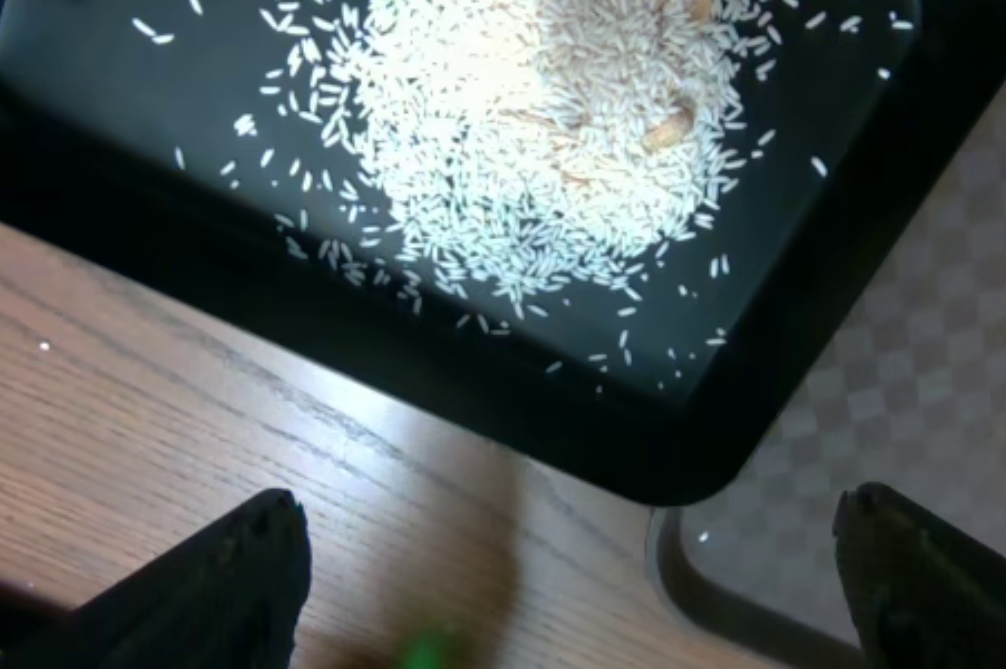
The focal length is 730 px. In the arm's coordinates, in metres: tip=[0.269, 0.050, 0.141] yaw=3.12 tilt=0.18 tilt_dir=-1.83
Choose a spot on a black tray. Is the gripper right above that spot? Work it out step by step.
Black tray: pixel (50, 157)
Going straight down, the gripper lands at: (546, 243)
Error right in the image ≈ -0.155 m
Error up in the image ≈ 0.029 m
Image right, in the arm's axes = (cos(yaw), sin(yaw)) = (cos(3.12), sin(3.12)) = (-1.000, 0.022)
Image up, in the arm's axes = (-sin(yaw), cos(yaw)) = (-0.022, -1.000)
Move = error right · image right + error up · image up = -0.155 · (-1.000, 0.022) + 0.029 · (-0.022, -1.000) = (0.154, -0.032) m
New position = tip + move = (0.269, 0.050) + (0.154, -0.032) = (0.423, 0.018) m
Distance to move = √(0.154² + (-0.032)²) = 0.157 m
Lined up (within 0.02 m)? 0.157 ≥ 0.02, so no
